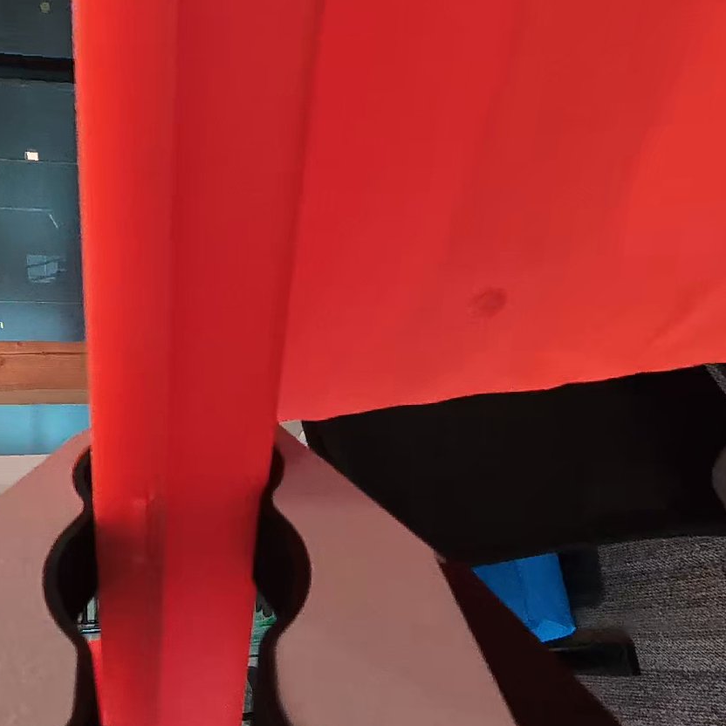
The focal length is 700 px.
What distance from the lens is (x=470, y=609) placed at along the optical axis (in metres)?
0.089

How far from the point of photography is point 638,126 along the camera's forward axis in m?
0.188

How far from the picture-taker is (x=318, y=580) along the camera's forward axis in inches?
3.51

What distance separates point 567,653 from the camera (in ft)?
6.535

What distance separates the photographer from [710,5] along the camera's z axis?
0.179 m

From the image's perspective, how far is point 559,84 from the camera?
18.0 centimetres

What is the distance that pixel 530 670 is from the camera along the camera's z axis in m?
0.081

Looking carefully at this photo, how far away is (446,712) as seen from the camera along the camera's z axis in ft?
0.239
